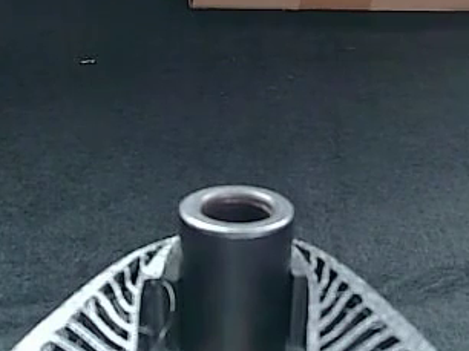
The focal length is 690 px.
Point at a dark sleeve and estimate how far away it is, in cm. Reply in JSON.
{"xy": [235, 321], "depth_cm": 12.1}
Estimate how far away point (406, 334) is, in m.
0.102
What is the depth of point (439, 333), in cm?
25.8
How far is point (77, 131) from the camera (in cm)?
31.9
